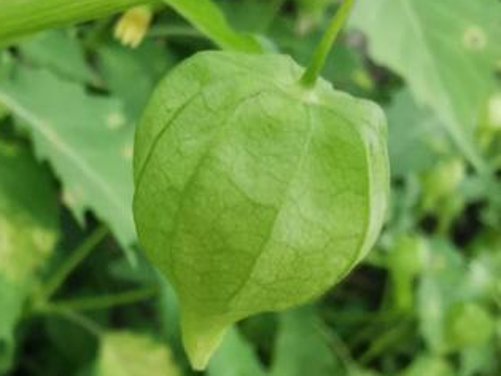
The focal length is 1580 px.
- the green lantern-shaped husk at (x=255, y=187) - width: 1.0 inches
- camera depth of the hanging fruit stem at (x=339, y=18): 6.3 inches
